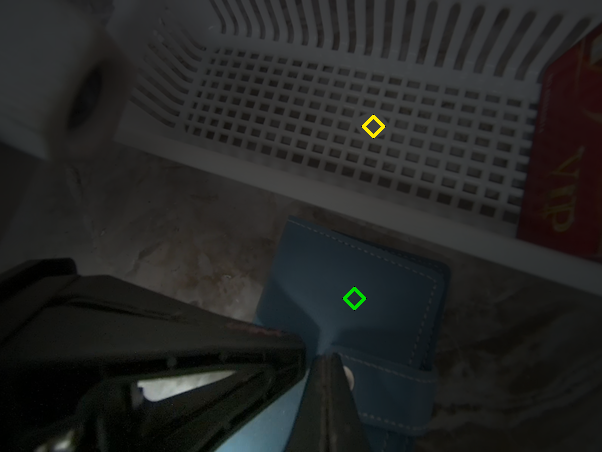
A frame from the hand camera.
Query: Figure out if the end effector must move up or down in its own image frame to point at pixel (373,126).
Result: Up, toward pixel (373,126).
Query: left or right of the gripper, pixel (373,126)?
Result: Right.
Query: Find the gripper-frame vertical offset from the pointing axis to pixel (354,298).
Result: Offset is 13 mm up.
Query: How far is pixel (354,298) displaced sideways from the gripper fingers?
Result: 13 mm right, approximately.
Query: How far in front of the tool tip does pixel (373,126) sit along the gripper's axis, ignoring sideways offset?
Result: Pixel (373,126) is 77 mm ahead.
